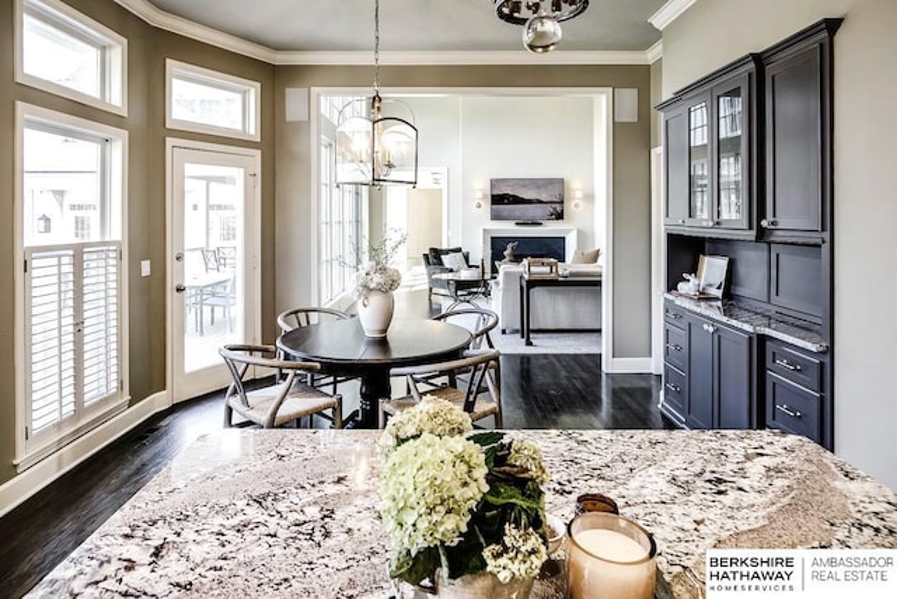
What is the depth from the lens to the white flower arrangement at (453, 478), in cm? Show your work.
Edge pixels: (431, 395), (431, 584)
Actual span across the line of sight ≈ 22.6 cm
Span in pixels = 584 - 395 = 189 px
Focal length ≈ 590 px
Distance = focal length · actual span / span in pixels = 590 · 22.6 / 189 = 70.6 cm
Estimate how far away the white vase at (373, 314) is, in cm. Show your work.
Edge pixels: (375, 290), (375, 338)
Actual span across the line of sight ≈ 29.6 cm
Span in pixels = 338 - 290 = 48 px
Distance = focal length · actual span / span in pixels = 590 · 29.6 / 48 = 363.8 cm
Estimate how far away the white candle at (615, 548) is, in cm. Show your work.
Edge pixels: (574, 534), (647, 556)
Actual span across the line of sight ≈ 9.9 cm
Span in pixels = √((647 - 574)² + (556 - 534)²) = 76 px
Distance = focal length · actual span / span in pixels = 590 · 9.9 / 76 = 76.9 cm
